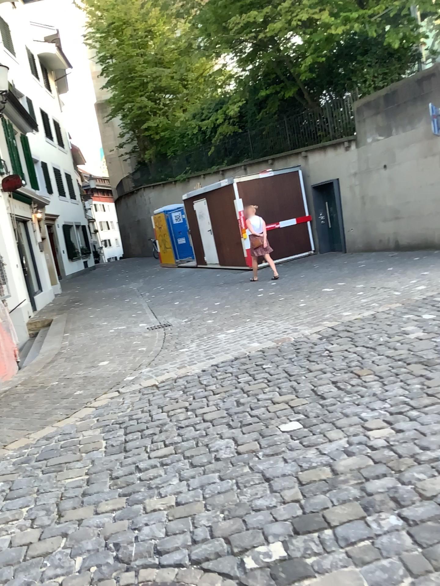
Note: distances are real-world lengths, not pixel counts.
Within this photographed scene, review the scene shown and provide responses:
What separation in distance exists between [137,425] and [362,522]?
202 cm

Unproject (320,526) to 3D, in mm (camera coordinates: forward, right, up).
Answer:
(2002, 420, -989)

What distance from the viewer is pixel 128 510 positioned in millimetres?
2439

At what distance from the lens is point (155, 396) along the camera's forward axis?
13.9 ft

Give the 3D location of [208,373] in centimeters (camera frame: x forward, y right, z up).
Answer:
(462, -10, -82)

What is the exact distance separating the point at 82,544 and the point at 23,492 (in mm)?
847

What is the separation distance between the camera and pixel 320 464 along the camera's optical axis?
2.51m

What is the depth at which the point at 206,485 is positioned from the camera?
8.39ft

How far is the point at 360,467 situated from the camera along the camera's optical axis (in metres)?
2.41

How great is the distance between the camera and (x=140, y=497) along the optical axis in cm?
256

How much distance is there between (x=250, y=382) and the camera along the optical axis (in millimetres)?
4145

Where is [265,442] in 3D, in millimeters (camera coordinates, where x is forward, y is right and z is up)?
(2941, 284, -940)

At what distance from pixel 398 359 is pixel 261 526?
7.68 feet

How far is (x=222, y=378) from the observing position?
441cm

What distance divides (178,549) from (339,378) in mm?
2155

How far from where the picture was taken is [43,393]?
15.8ft

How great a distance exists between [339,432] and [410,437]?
0.41 m
